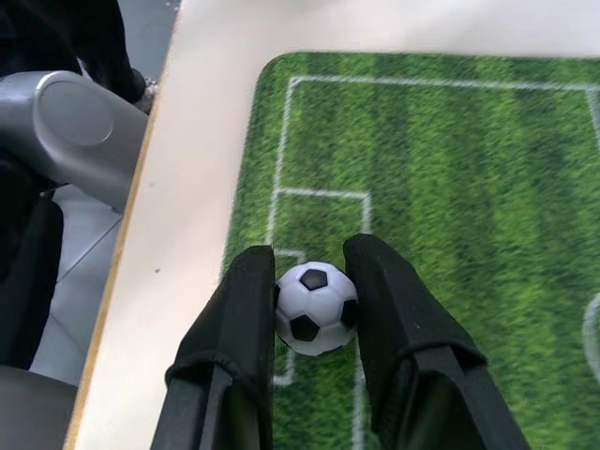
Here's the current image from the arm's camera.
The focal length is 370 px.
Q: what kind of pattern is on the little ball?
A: it has black pentagon patches on white.
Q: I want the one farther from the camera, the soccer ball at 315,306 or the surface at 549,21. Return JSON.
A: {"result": "surface at 549,21"}
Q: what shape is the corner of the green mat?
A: the mat's corner is rounded.
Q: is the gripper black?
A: yes, it's black
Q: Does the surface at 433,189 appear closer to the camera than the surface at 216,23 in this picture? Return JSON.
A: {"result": true}
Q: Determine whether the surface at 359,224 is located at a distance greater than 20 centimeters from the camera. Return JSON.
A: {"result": false}
